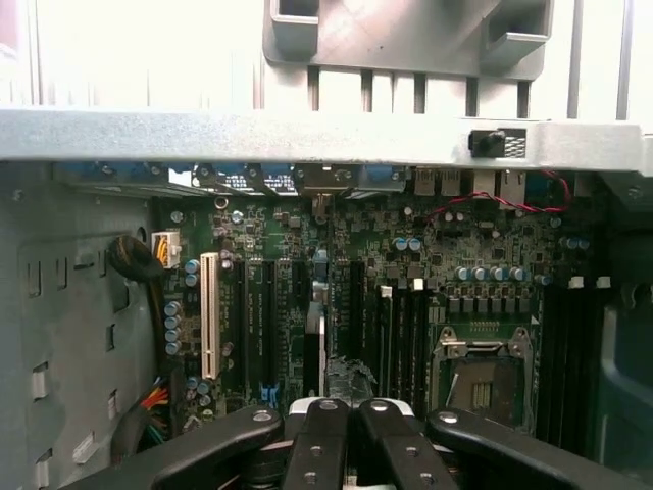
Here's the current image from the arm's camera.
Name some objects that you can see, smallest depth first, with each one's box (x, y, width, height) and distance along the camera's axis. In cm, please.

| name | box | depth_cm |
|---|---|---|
| black cable bundle | [108, 235, 58, 138] | 21.9 |
| green motherboard | [157, 192, 446, 241] | 29.1 |

